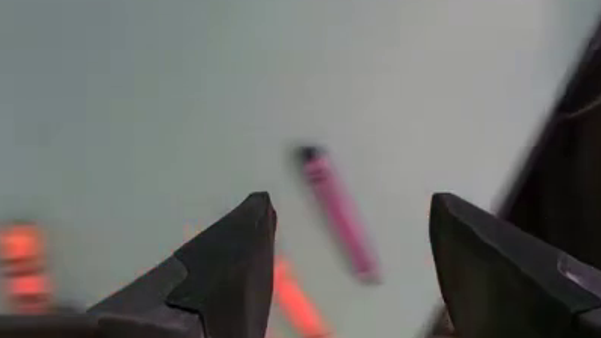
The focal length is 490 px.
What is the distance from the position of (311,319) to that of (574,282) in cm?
18.3

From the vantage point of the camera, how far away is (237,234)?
8.5cm

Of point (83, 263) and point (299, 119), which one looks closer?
point (83, 263)

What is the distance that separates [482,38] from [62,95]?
193mm

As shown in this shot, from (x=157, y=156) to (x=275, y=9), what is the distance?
6.2 cm

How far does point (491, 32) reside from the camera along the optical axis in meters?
0.241

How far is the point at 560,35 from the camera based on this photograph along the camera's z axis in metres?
0.281

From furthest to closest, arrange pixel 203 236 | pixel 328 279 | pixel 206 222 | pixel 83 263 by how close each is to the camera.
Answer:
pixel 328 279, pixel 206 222, pixel 83 263, pixel 203 236

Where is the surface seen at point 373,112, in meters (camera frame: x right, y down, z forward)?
(0.032, -0.025, 0.211)

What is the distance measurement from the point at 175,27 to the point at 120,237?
0.227 feet

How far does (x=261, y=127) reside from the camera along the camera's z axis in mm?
178

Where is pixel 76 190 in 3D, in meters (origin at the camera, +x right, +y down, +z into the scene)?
(-0.066, 0.006, 0.145)

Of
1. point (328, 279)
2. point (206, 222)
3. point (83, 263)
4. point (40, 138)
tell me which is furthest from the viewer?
point (328, 279)

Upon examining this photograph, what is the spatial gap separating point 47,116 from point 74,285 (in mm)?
56

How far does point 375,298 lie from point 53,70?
197mm

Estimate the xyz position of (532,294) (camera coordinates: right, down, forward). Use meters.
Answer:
(0.032, 0.017, 0.067)

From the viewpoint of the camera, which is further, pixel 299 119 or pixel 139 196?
pixel 299 119

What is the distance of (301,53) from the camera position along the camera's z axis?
0.176 metres

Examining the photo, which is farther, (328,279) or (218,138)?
(328,279)

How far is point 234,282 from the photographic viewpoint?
7.4 centimetres

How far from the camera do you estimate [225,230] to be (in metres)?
0.087

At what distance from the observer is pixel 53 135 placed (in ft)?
0.444

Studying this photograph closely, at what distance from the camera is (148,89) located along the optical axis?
0.147 m
